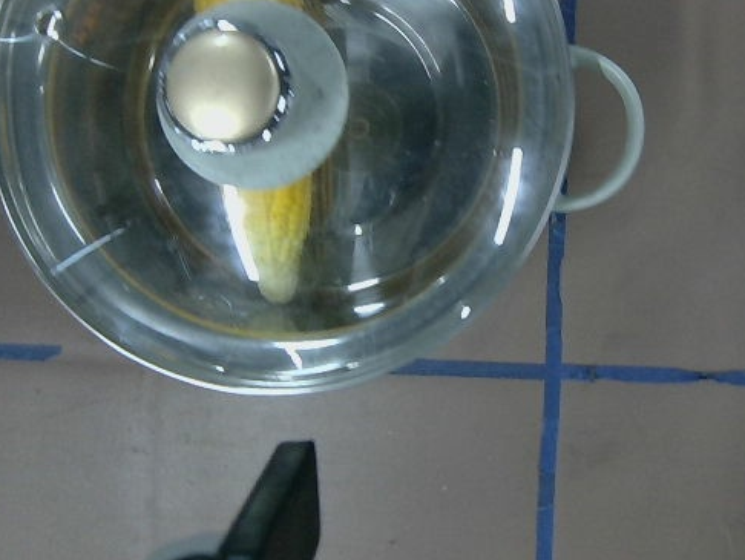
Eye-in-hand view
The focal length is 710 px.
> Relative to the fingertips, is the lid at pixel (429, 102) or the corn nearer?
The corn.
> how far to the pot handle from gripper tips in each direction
Right by 6.6 cm, up by 6.9 cm, forward by 27.1 cm.
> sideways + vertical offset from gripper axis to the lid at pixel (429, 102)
Left by 3.8 cm, up by 8.2 cm.
